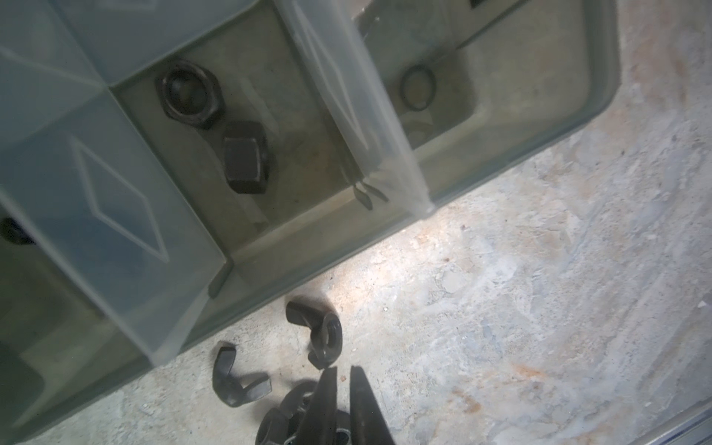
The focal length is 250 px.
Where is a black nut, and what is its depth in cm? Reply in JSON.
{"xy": [189, 91], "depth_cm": 8.5}
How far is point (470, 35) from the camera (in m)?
0.09
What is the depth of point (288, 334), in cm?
12.9
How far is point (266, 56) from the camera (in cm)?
9.1
